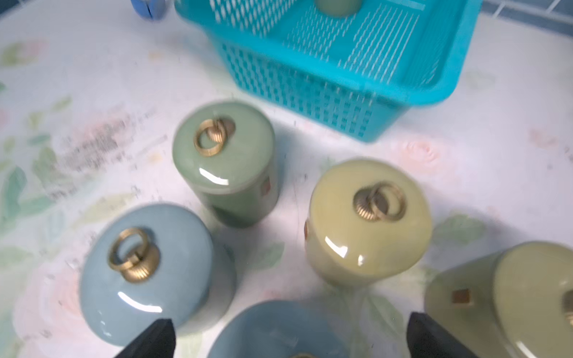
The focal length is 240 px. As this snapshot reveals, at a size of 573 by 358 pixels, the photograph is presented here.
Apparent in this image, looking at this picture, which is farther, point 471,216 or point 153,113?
point 153,113

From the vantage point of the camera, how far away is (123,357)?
70 millimetres

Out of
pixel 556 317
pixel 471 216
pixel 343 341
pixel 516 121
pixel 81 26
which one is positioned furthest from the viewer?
pixel 81 26

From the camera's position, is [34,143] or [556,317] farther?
[34,143]

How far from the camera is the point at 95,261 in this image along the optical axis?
0.511ft

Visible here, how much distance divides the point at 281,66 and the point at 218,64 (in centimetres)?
16.8

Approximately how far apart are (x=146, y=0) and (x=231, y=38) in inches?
10.48

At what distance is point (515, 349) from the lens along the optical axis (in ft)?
0.472

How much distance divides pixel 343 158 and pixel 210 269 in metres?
0.202

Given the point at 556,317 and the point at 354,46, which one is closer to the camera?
the point at 556,317

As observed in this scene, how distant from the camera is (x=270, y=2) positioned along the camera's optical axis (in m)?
0.366

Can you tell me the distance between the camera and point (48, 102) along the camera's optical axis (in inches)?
13.16

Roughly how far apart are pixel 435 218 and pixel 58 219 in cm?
40.8

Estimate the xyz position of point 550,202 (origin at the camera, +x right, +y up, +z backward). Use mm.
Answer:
(295, -25, -276)

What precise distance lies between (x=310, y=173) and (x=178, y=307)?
18.9 centimetres

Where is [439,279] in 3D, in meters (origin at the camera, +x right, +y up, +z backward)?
(0.138, -0.085, -0.219)

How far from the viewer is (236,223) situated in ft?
0.796

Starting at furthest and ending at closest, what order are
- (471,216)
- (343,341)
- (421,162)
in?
(421,162)
(471,216)
(343,341)

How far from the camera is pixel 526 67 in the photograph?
382 mm

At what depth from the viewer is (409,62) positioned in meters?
0.372

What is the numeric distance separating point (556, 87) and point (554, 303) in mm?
375

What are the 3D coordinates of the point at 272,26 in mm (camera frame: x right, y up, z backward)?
(-21, 223, -387)

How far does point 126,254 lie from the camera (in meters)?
0.148
